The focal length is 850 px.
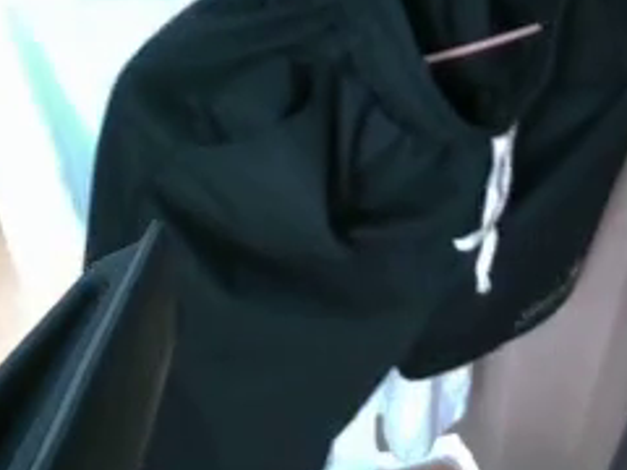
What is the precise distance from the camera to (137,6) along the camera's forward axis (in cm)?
67.6

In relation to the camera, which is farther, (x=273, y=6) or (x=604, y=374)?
(x=604, y=374)

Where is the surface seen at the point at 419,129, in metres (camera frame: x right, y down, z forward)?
(0.076, -0.074, 0.599)

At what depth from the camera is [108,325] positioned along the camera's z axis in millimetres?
112

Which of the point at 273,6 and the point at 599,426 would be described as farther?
the point at 599,426

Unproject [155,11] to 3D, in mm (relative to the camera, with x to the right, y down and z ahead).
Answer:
(-118, -170, 682)

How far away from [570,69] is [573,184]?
0.096 metres

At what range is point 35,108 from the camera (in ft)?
2.384

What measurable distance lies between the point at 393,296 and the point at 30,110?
0.333 m

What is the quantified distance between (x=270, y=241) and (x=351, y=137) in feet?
0.346

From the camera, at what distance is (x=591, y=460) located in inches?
45.43

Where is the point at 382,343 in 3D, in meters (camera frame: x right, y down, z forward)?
(0.061, 0.093, 0.714)

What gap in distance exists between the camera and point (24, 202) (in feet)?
2.602

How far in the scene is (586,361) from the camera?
3.498 ft

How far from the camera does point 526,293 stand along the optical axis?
29.05 inches

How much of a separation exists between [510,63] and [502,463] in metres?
0.894

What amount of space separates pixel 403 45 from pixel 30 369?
47.1 cm

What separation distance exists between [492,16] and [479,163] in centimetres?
10.4

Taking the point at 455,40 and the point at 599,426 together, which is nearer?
the point at 455,40

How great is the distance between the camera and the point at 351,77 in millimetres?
574

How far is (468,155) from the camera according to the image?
617 millimetres
